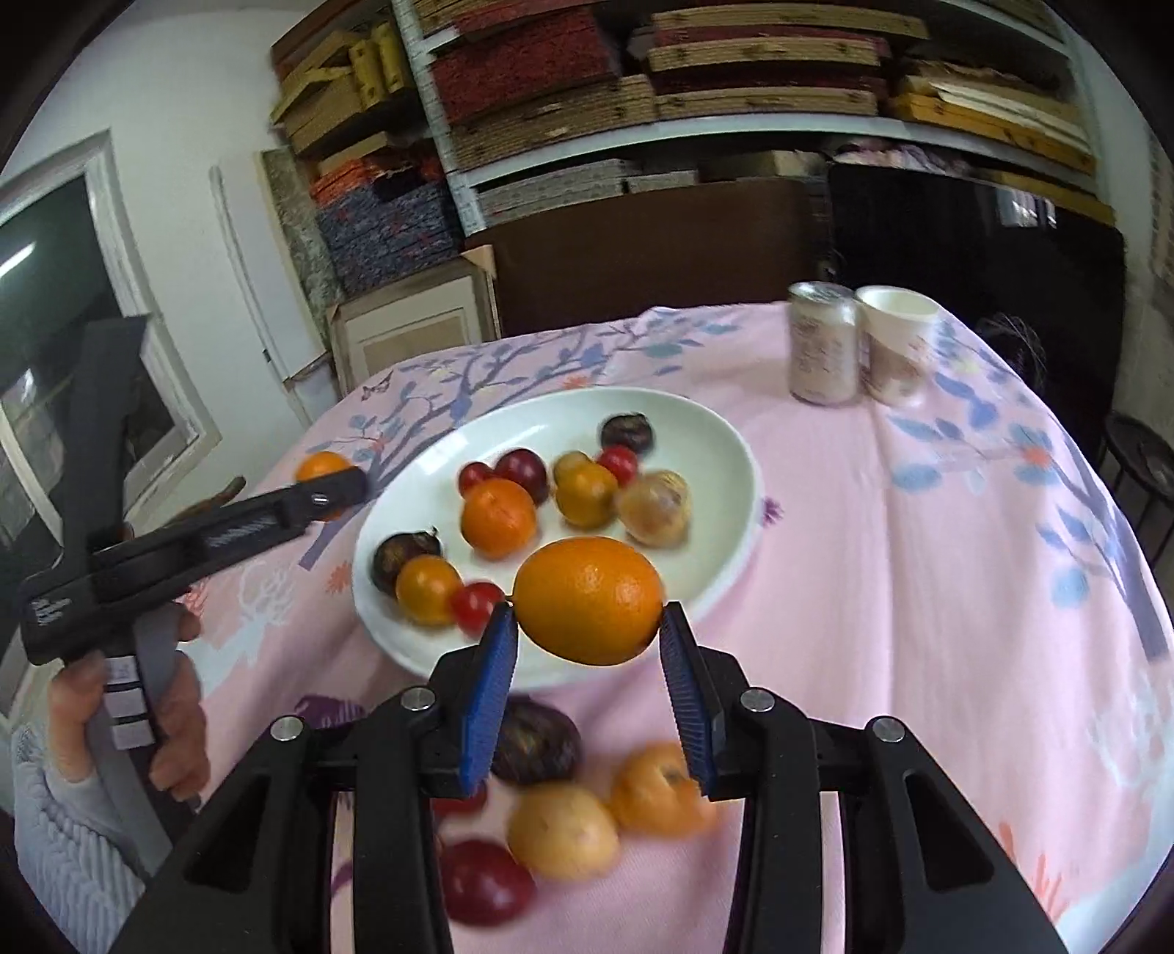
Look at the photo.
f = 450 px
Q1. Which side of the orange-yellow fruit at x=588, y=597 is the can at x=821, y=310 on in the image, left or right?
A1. right

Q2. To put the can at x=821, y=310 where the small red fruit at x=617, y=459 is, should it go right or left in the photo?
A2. left

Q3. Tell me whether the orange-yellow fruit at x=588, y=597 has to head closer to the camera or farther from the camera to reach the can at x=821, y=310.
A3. farther

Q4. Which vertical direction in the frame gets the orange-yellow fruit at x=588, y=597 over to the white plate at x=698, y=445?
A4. up

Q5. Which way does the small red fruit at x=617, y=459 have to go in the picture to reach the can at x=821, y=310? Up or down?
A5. up

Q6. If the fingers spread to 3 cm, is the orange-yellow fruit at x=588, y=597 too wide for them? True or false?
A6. true

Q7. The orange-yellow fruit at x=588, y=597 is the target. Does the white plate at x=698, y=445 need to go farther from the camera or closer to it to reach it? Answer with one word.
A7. closer

